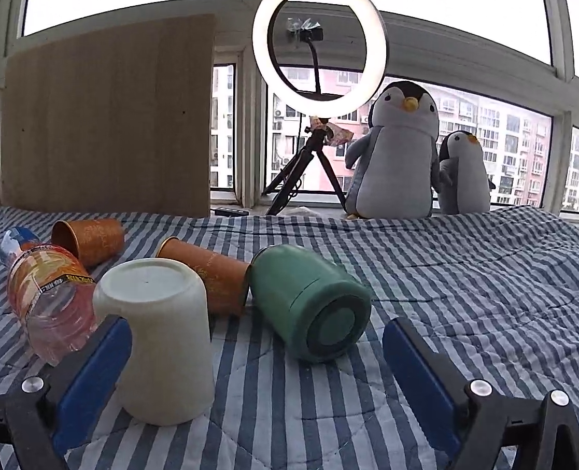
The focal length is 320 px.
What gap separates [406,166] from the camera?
0.577 m

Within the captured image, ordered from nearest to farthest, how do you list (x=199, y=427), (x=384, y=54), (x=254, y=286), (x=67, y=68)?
(x=199, y=427) < (x=254, y=286) < (x=384, y=54) < (x=67, y=68)

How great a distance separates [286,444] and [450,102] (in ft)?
2.552

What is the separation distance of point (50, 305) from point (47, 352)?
40mm

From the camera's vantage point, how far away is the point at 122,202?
1.883ft

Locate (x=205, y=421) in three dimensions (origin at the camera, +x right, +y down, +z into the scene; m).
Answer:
(-0.053, 0.125, 0.182)

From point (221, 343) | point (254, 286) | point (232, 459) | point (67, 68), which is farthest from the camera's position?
point (67, 68)

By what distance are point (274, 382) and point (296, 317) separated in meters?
0.055

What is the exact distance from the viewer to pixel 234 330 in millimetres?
282

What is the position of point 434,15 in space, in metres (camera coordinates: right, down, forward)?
(0.372, -0.527, 0.587)

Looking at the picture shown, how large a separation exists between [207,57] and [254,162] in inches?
9.53

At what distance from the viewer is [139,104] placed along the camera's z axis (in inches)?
20.94

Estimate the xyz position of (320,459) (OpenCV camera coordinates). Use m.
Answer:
(0.023, 0.137, 0.161)

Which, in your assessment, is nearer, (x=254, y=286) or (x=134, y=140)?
(x=254, y=286)

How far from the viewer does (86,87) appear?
511 millimetres

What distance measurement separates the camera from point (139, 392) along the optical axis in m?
0.161

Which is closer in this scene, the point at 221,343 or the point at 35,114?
the point at 221,343

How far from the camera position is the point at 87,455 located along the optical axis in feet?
0.437

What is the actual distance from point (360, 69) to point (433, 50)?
189 millimetres

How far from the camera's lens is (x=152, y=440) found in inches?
6.27

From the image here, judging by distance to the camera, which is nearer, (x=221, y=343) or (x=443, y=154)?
(x=221, y=343)

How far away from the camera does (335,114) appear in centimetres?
50.3

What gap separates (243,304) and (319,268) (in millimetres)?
84
